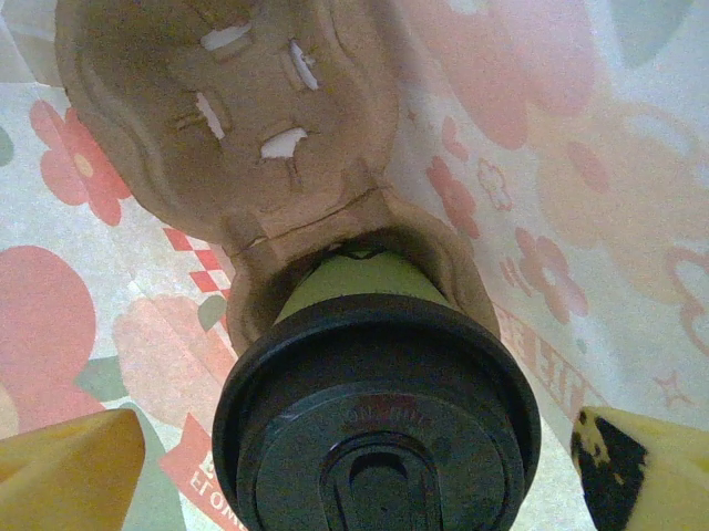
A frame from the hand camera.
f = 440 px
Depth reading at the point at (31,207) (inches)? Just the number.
4.7
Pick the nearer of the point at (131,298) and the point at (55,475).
point at (55,475)
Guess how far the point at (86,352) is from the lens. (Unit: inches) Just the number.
4.8
